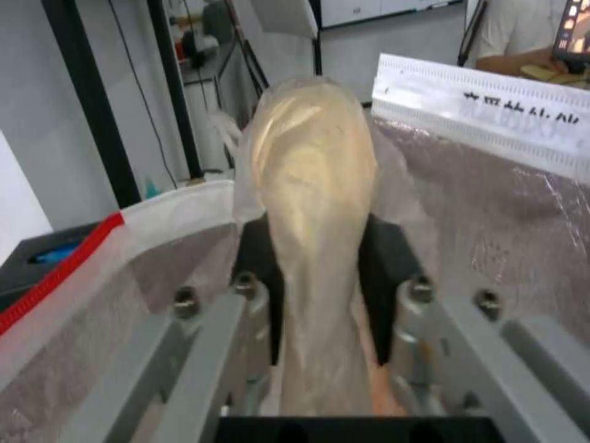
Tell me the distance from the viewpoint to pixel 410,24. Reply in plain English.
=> In camera coordinates, pixel 410,24 has a depth of 2.475 metres.
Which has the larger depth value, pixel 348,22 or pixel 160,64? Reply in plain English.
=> Between pixel 348,22 and pixel 160,64, the greater distance from the camera belongs to pixel 348,22.
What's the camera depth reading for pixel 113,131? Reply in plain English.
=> Looking through the camera, pixel 113,131 is about 0.678 metres away.
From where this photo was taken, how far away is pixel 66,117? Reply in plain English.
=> The photo places pixel 66,117 at a depth of 0.669 metres.
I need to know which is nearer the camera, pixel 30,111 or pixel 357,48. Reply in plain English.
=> Between pixel 30,111 and pixel 357,48, the lens is nearest to pixel 30,111.
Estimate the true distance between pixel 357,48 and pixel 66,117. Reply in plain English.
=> Pixel 357,48 and pixel 66,117 are 2.326 metres apart.
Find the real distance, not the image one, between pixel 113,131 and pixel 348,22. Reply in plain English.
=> The segment joining pixel 113,131 and pixel 348,22 has a length of 2.116 metres.
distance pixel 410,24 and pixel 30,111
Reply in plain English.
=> Taking depth into account, pixel 410,24 and pixel 30,111 are 2.626 metres apart.
